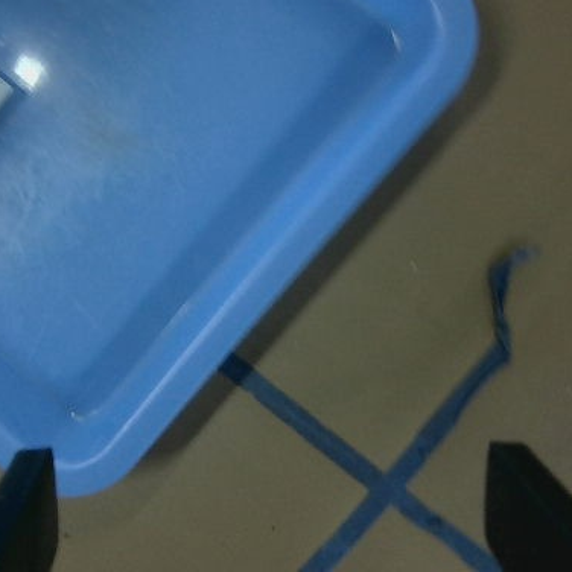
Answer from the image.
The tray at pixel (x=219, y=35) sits 192 millimeters from the gripper's fingertips.
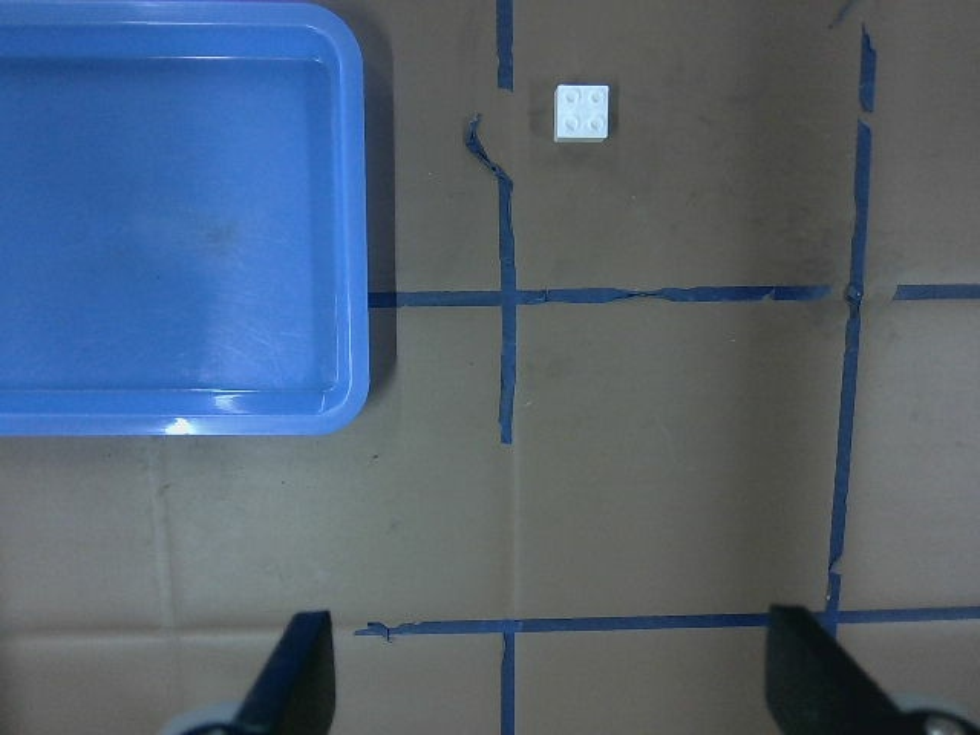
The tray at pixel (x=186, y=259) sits 401 millimeters from the gripper's fingertips.
